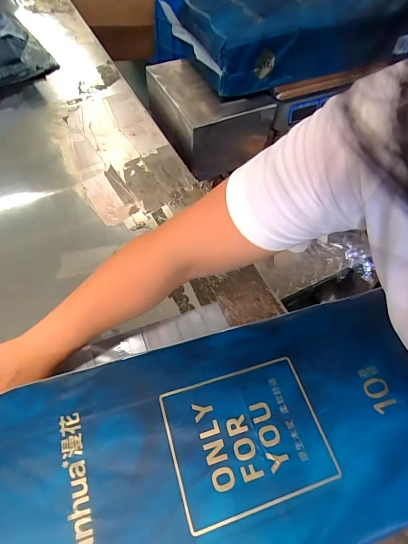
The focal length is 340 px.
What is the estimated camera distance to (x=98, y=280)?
1.167ft

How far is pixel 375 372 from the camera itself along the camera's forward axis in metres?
0.380

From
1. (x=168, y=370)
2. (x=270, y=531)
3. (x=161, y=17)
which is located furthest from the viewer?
(x=161, y=17)

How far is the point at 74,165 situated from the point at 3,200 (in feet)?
3.959

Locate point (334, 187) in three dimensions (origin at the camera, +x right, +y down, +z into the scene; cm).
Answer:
(10.1, -6.5, 26.0)

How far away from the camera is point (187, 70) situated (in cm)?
75.5

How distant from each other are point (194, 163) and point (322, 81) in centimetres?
34.2

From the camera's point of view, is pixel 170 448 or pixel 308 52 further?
pixel 308 52

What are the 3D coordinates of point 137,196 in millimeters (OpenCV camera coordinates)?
(-126, -142, 632)

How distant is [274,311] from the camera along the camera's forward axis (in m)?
0.531

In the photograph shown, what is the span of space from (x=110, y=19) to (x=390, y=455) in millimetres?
1951

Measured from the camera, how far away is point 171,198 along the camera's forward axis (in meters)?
0.636

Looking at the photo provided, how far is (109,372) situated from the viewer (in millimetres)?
362

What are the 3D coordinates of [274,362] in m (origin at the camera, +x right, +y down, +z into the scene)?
(0.079, 0.101, 0.377)

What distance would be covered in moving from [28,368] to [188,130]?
522 millimetres

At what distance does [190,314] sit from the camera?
0.516 m

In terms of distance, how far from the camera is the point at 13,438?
0.322m

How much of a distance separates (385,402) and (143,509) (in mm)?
266

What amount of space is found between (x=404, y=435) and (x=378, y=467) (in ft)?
0.157

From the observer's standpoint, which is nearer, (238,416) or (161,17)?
(238,416)

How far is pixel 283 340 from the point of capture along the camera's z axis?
394mm

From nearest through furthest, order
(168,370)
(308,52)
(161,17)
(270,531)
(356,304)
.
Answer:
(270,531)
(168,370)
(356,304)
(308,52)
(161,17)

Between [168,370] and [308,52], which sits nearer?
[168,370]
